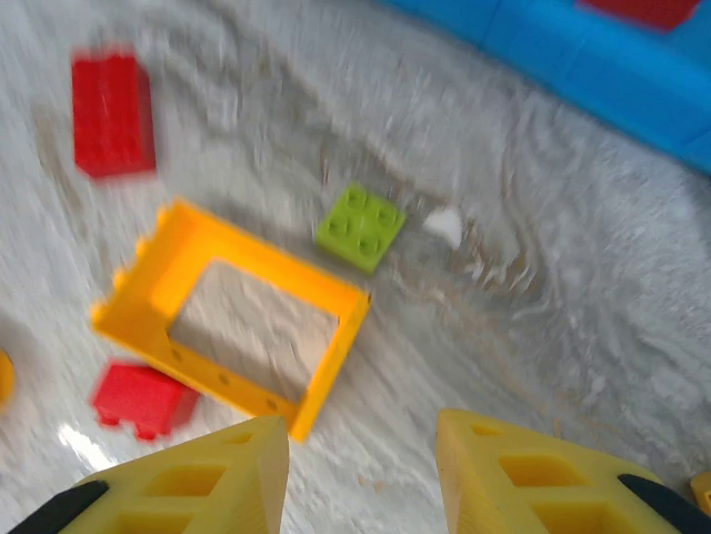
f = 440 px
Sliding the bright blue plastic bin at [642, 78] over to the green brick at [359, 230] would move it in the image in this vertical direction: down.
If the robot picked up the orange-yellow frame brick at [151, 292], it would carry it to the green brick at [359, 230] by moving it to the right in the frame.
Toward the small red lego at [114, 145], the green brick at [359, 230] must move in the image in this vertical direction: up.
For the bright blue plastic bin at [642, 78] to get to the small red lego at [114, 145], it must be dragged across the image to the left.
